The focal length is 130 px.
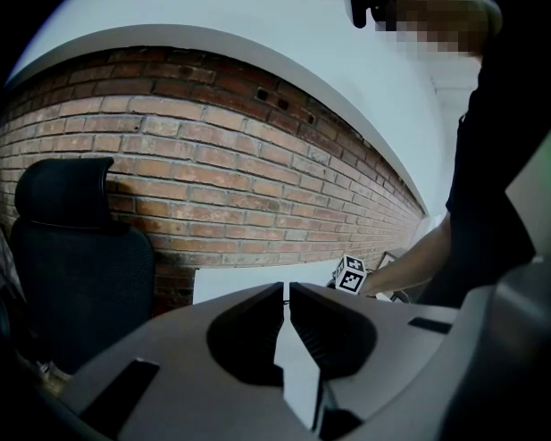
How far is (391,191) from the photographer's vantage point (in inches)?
33.14

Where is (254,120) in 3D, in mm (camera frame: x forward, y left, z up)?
(361, 69, 310)

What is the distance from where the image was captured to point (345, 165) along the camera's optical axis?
56.4 cm

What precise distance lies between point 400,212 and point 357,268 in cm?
133.0

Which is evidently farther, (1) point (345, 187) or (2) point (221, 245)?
(1) point (345, 187)

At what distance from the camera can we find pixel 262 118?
0.366 m

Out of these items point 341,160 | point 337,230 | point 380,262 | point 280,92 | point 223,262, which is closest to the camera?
point 280,92

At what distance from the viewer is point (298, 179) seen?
50.0 cm

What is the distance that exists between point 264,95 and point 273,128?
112 mm

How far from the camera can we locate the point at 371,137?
462mm

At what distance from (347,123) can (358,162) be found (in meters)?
0.202

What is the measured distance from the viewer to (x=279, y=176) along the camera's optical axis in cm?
46.6

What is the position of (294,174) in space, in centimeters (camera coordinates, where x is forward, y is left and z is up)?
(48.4, -6.9, 17.2)

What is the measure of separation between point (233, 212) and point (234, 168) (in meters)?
0.147

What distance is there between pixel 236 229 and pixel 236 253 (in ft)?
0.340

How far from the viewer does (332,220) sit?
664mm

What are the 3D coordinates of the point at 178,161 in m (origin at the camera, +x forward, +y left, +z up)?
(0.324, 0.282, 0.170)

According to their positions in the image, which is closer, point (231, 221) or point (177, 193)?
point (177, 193)

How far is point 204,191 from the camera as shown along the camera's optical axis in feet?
1.269

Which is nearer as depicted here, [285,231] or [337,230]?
[285,231]

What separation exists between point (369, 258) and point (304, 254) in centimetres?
85.3

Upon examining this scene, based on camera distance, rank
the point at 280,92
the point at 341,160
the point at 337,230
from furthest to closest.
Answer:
the point at 337,230
the point at 341,160
the point at 280,92

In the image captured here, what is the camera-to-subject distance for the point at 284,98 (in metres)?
0.360
